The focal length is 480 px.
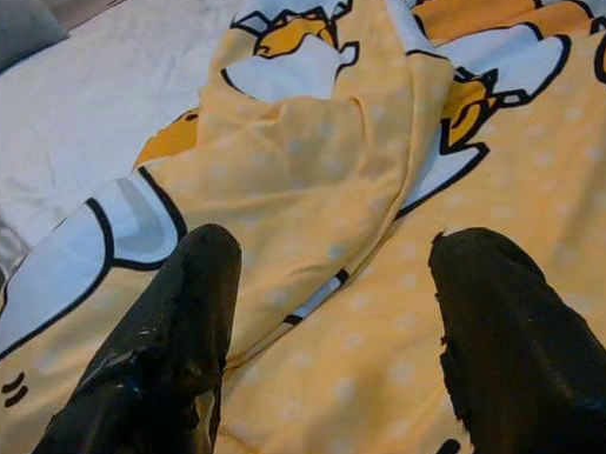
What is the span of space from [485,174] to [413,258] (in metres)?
0.070

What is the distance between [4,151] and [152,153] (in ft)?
1.379

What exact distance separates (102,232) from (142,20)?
0.808m

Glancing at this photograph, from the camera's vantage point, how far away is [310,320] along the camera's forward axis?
250mm

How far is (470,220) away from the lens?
0.259 m

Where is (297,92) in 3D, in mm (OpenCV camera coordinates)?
(-5, -112, 397)

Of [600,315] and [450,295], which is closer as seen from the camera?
[450,295]

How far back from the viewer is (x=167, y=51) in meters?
0.742

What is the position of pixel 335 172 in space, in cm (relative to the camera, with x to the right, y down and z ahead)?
(2.2, -3.5, 31.1)

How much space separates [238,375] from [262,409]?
0.023m

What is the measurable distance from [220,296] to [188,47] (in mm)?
711

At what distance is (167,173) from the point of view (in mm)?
315

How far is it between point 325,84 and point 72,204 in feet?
0.922

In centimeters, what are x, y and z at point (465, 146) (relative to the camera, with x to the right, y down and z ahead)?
(10.4, -5.1, 30.4)

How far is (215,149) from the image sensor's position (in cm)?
32.5

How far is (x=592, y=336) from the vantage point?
66 millimetres

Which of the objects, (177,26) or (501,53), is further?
(177,26)

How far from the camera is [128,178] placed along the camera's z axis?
31.9 cm

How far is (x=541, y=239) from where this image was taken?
231mm

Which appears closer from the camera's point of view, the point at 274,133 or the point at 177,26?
the point at 274,133

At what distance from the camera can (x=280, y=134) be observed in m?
0.317

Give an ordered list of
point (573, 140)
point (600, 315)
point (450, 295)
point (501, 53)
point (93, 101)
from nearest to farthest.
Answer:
1. point (450, 295)
2. point (600, 315)
3. point (573, 140)
4. point (501, 53)
5. point (93, 101)

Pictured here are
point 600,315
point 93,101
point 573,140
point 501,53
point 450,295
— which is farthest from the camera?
point 93,101
